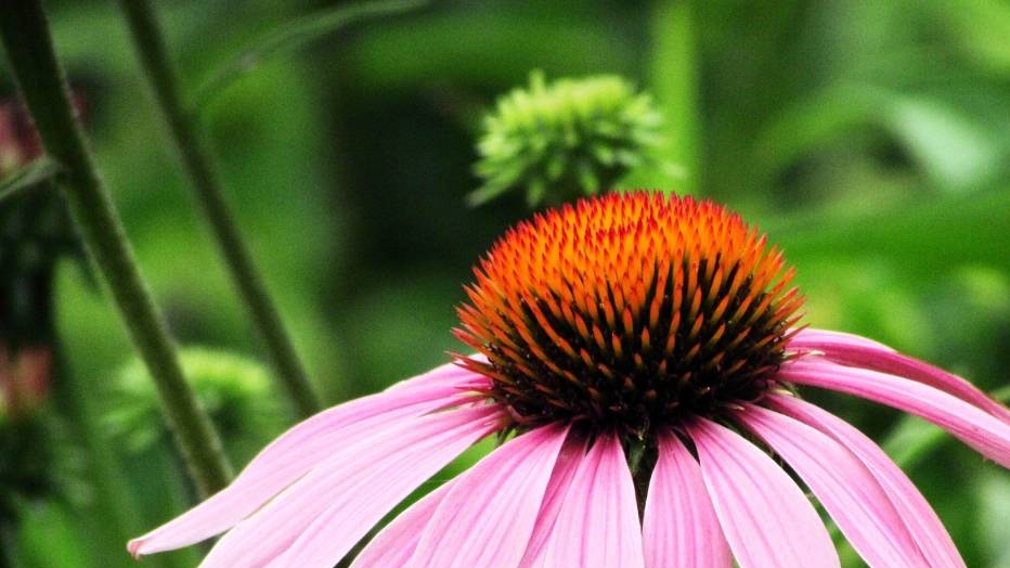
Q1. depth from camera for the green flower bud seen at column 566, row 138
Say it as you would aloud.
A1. Three hundred thirty-five millimetres

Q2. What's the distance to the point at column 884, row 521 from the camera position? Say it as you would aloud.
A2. Two hundred twenty-eight millimetres

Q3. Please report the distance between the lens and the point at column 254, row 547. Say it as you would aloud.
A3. Two hundred forty millimetres

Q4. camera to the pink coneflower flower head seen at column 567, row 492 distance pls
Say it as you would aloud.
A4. Two hundred thirty-four millimetres

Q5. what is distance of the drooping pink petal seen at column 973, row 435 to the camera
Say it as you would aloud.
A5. Two hundred thirty-three millimetres

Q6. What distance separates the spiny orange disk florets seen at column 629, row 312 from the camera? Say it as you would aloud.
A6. Two hundred fifty-seven millimetres

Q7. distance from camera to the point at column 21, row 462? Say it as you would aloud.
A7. Three hundred eighty-one millimetres

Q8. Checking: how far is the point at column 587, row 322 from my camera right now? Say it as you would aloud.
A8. Two hundred fifty-nine millimetres

